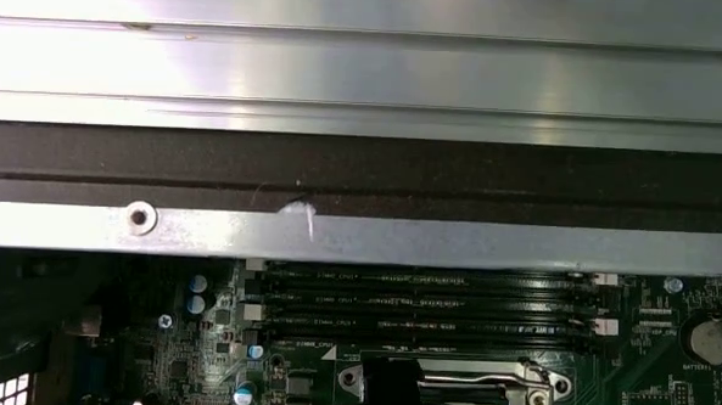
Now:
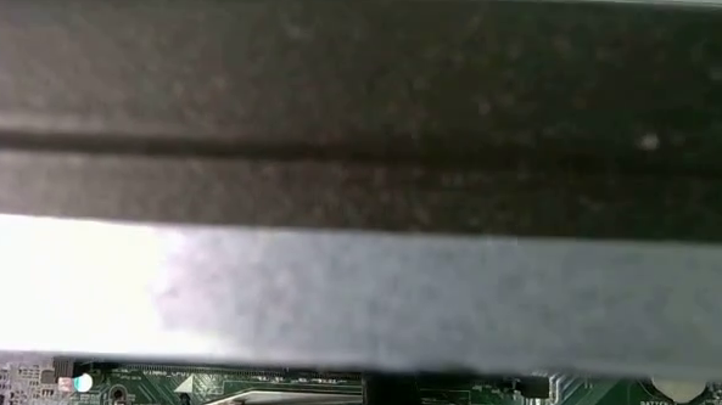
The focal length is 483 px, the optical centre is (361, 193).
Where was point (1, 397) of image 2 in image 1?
[185, 363]
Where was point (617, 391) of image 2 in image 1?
[666, 355]
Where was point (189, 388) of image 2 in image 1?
[333, 356]
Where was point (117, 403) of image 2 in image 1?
[276, 368]
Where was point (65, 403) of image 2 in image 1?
[235, 368]
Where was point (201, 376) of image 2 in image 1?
[342, 346]
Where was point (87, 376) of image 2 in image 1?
[258, 346]
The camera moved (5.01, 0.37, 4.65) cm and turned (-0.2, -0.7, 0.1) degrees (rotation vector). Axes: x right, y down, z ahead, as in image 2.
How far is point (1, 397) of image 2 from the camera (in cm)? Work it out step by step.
In image 1: (185, 363)
Lens distortion: small
With the camera's turn undone = (185, 363) rotated by (0.2, 0.7, -0.1) degrees = (192, 361)
Disparity in x = 192 - 1 = 191 px
Pixels from centre = 192 - 361 = -169 px
Depth = (focal length * move right - pixels from centre * move ahead) / disparity = (483 * 5.01 - (-169) * 4.65) / 191 = (2419.83 - (-785.85)) / 191 = 3205.68 / 191 = 16.8 cm
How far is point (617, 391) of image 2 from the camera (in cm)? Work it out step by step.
In image 1: (666, 355)
Lens distortion: small
With the camera's turn undone = (666, 355) rotated by (0.2, 0.7, -0.1) degrees = (674, 354)
Disparity in x = 674 - 617 = 57 px
Pixels from centre = 674 - 361 = 313 px
Depth = (focal length * move right - pixels from centre * move ahead) / disparity = (483 * 5.01 - 313 * 4.65) / 57 = (2419.83 - 1455.45) / 57 = 964.38 / 57 = 16.9 cm
